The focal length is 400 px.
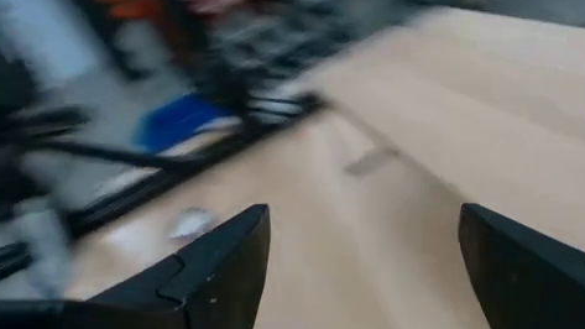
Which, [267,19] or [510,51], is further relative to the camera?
[267,19]

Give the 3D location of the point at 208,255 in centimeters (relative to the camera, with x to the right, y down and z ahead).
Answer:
(-1.5, 1.7, 7.6)

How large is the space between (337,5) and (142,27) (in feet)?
4.39

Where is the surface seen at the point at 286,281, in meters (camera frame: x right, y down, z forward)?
(-0.006, 0.130, 0.454)

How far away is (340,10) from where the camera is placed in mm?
2252

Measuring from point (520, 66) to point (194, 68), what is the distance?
0.48 m

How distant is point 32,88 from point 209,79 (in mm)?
297

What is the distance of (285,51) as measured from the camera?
228.7 cm

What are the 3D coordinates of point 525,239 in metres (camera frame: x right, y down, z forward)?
(0.047, 0.015, 0.078)

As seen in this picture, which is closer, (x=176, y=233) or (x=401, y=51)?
(x=401, y=51)

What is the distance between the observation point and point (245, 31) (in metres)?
2.21

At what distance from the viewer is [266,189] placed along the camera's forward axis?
611 mm

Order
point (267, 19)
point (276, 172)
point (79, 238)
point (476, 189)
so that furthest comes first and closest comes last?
point (267, 19) → point (79, 238) → point (276, 172) → point (476, 189)

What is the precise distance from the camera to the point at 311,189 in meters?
0.56

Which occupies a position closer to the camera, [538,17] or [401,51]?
[401,51]

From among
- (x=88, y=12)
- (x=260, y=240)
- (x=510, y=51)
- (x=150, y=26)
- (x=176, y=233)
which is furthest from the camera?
(x=88, y=12)

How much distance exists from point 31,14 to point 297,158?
4.19 meters

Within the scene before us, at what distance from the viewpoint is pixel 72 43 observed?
3.90 m

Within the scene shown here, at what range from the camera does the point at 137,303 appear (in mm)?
59

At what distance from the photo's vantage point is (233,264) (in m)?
0.08

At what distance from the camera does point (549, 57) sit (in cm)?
30.4

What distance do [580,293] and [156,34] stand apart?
2.98 meters
